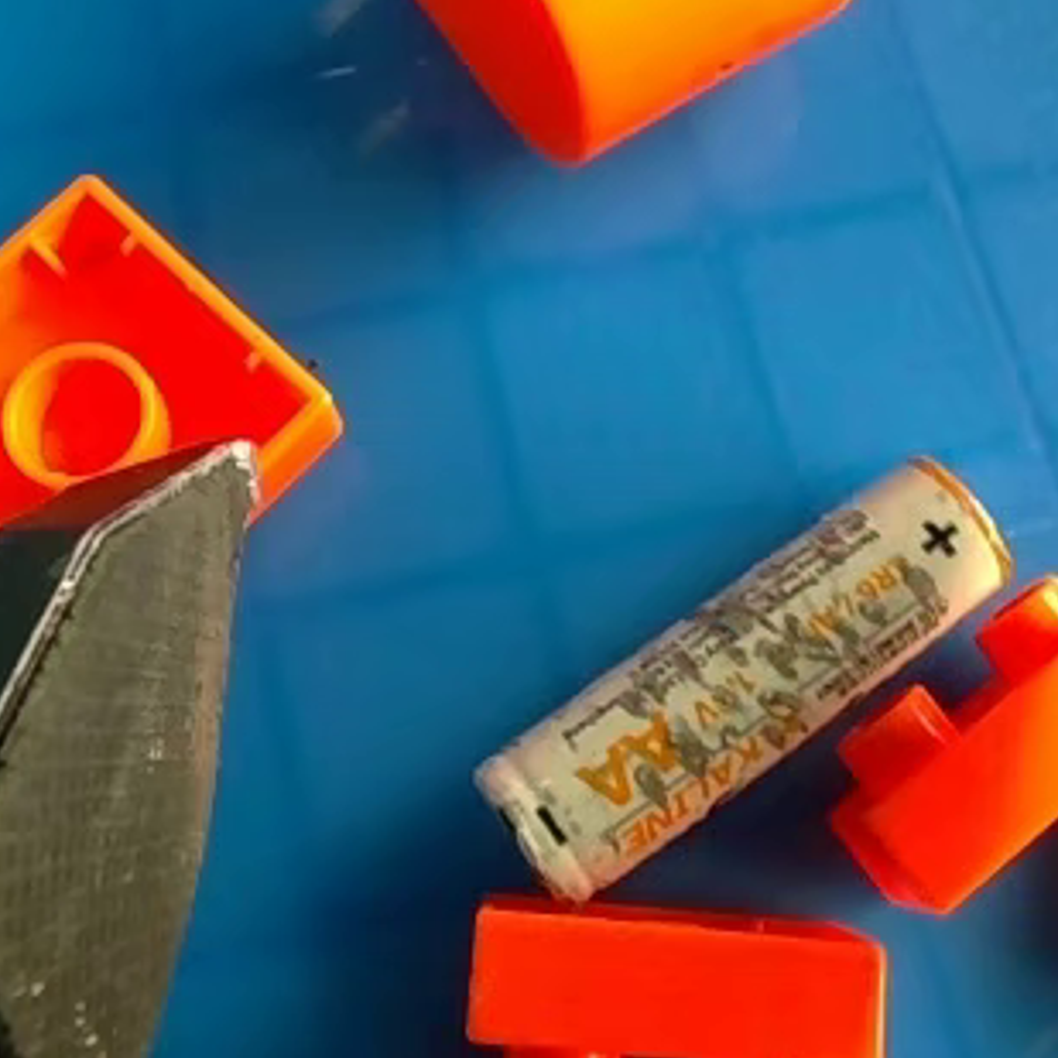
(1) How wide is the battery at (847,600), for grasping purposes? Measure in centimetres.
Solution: 1.4 centimetres
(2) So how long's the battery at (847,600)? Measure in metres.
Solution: 0.047 metres
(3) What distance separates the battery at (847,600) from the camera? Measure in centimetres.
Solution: 11.2 centimetres
